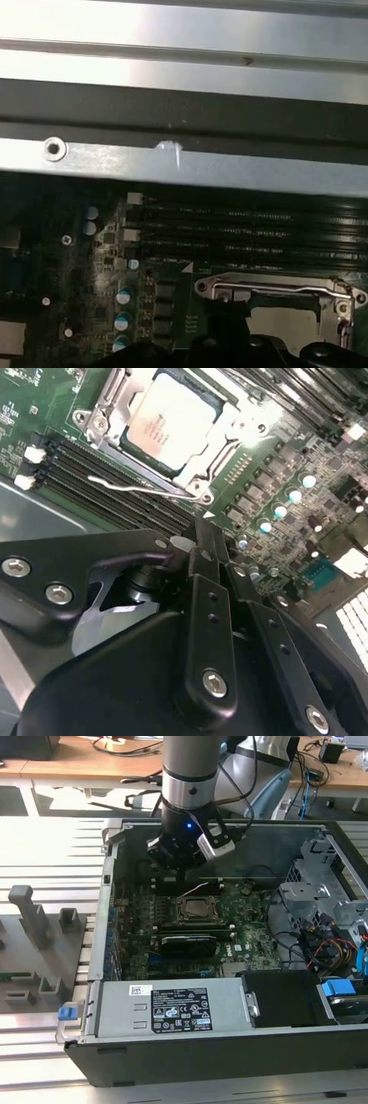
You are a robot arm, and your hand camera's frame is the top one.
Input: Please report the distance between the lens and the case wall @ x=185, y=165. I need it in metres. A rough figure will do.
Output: Approx. 0.08 m
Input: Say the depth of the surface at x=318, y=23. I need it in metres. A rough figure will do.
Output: Approx. 0.25 m
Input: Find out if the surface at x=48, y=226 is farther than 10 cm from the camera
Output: Yes
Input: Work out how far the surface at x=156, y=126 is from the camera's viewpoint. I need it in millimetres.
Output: Approx. 75 mm
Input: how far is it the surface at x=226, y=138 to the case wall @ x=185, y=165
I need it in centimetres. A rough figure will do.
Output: Approx. 1 cm
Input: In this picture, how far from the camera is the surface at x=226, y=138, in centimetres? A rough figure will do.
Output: Approx. 7 cm
